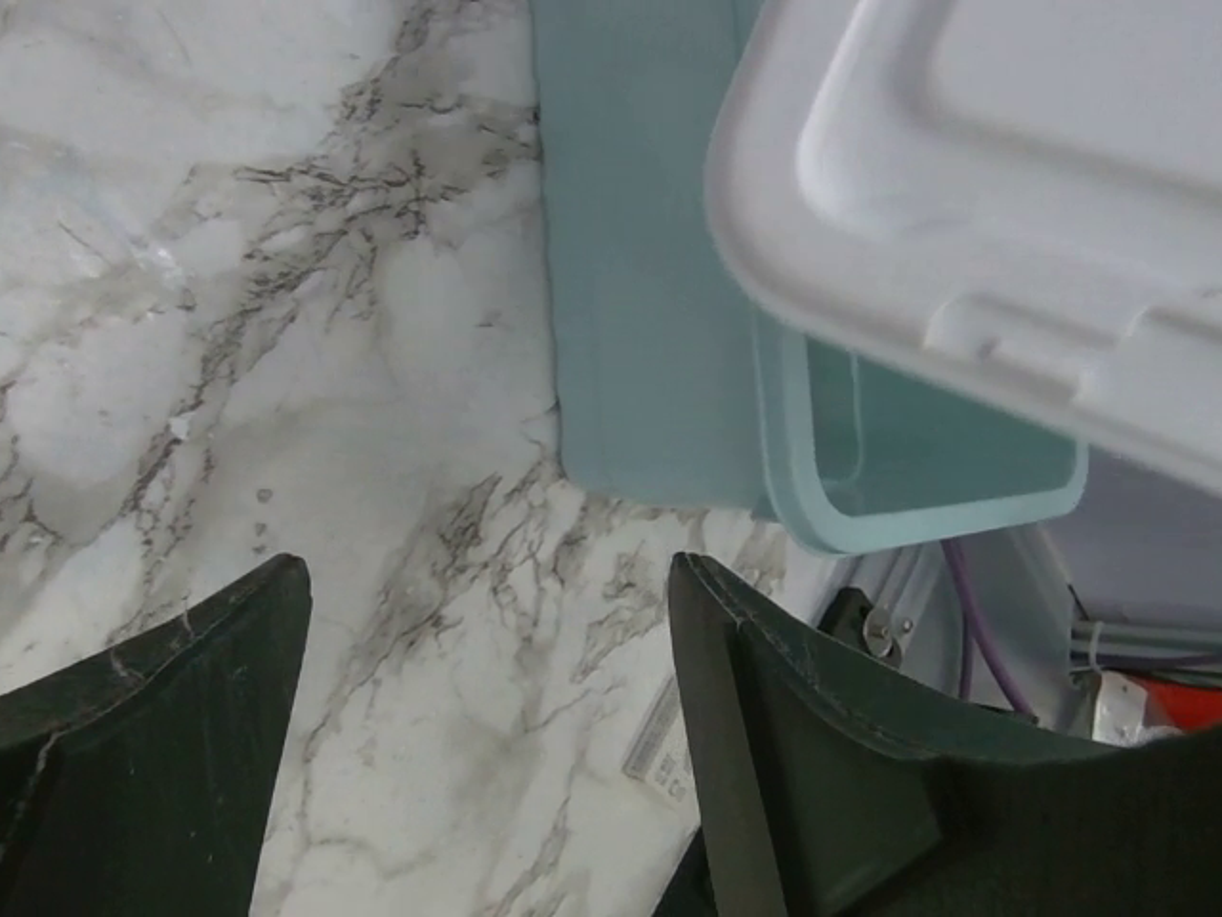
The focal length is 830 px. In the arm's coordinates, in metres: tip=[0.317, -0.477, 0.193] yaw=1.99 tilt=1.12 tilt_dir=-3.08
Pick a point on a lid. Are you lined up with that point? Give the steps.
Lid: pixel (1022, 176)
Going straight down, the gripper lands at: (220, 575)
Offset right in the picture: about 0.067 m
Offset up in the picture: about 0.069 m
Picture right, in the arm's axes = (cos(yaw), sin(yaw)) = (cos(1.99), sin(1.99)) = (-0.407, 0.913)
Picture up, in the arm's axes = (-sin(yaw), cos(yaw)) = (-0.913, -0.407)
Move = offset right * picture right + offset up * picture up = 0.067 * (-0.407, 0.913) + 0.069 * (-0.913, -0.407) = (-0.090, 0.033) m
New position = tip + move = (0.317, -0.477) + (-0.090, 0.033) = (0.227, -0.444) m
Distance to move = sqrt((-0.090)^2 + 0.033^2) = 0.096 m
Lined up (within 0.02 m)? 0.096 >= 0.02, so no
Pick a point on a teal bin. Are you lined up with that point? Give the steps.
Teal bin: pixel (718, 411)
Going straight down, the gripper lands at: (220, 575)
Offset right in the picture: about 0.128 m
Offset up in the picture: about 0.054 m
Picture right, in the arm's axes = (cos(yaw), sin(yaw)) = (cos(1.99), sin(1.99)) = (-0.407, 0.913)
Picture up, in the arm's axes = (-sin(yaw), cos(yaw)) = (-0.913, -0.407)
Move = offset right * picture right + offset up * picture up = 0.128 * (-0.407, 0.913) + 0.054 * (-0.913, -0.407) = (-0.101, 0.095) m
New position = tip + move = (0.317, -0.477) + (-0.101, 0.095) = (0.216, -0.382) m
Distance to move = sqrt((-0.101)^2 + 0.095^2) = 0.139 m
Lined up (within 0.02 m)? 0.139 >= 0.02, so no
